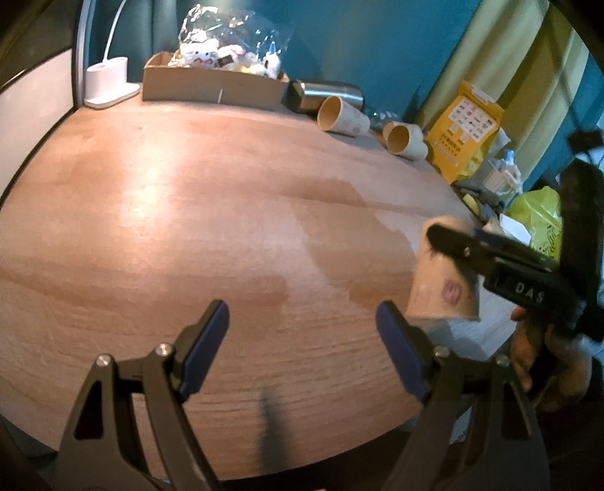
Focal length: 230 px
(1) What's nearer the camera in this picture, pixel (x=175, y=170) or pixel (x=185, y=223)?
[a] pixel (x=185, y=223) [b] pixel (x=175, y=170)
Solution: [a]
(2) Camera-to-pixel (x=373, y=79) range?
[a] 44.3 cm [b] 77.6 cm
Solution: [a]
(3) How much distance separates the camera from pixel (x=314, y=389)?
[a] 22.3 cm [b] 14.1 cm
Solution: [b]
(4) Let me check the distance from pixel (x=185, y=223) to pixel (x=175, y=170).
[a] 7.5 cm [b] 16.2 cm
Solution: [a]
